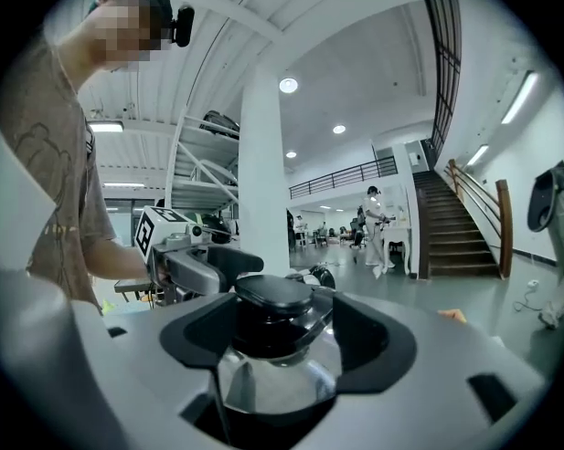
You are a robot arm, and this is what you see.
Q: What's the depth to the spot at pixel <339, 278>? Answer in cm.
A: around 202.4 centimetres
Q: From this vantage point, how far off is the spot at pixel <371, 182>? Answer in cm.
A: around 510.0 centimetres
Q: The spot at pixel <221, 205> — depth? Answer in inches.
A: around 61.8 inches
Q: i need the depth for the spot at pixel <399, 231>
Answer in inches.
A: around 70.0 inches
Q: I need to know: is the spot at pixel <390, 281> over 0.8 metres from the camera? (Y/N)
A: Y
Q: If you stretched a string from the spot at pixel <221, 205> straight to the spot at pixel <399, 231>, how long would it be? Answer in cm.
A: around 261.0 centimetres
